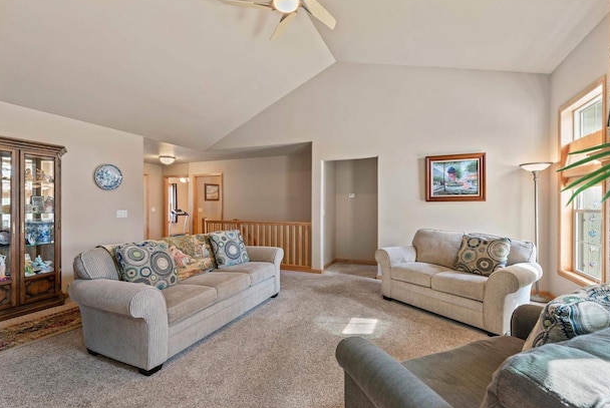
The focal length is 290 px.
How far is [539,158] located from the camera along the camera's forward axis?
3.75 metres

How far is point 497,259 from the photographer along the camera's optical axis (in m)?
3.01

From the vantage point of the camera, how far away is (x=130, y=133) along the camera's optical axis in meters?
4.68

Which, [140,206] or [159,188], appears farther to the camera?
[159,188]

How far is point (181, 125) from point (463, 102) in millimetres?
4401

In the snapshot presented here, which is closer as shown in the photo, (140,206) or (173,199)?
(140,206)

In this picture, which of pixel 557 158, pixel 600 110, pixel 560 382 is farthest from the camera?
pixel 557 158

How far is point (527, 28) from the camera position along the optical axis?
9.55 feet

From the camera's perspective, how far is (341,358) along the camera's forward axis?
4.16 feet

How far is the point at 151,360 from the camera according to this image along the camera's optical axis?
2027 millimetres

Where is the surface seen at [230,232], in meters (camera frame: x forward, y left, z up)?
(3.76, 0.97, -0.36)

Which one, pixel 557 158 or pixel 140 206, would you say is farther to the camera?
pixel 140 206

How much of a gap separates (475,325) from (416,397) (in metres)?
2.28

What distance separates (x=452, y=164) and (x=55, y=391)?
15.4 ft

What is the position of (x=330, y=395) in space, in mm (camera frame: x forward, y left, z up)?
(1818, -162, -1216)

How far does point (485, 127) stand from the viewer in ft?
13.0

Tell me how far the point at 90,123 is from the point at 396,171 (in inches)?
176

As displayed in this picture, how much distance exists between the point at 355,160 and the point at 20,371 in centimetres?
535

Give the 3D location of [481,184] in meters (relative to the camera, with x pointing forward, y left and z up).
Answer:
(3.97, -2.44, 0.26)

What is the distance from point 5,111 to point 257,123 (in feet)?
10.9

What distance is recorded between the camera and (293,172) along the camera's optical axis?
6395 mm

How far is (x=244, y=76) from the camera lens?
430cm

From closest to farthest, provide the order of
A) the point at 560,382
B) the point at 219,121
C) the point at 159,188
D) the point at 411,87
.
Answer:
the point at 560,382, the point at 411,87, the point at 219,121, the point at 159,188
